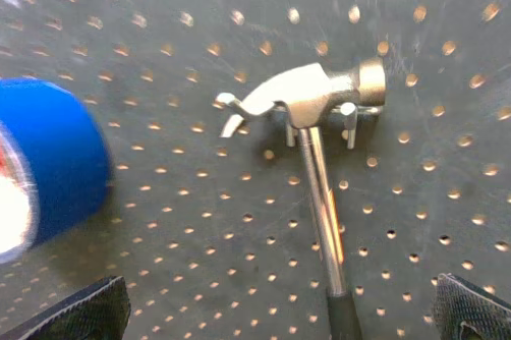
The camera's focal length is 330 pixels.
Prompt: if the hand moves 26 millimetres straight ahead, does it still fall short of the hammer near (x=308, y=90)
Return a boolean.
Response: true

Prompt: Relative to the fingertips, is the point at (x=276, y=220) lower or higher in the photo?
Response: higher

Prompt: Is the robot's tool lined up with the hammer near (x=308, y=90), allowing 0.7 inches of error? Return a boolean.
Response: false

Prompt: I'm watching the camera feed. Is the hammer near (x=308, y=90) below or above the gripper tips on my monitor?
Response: above

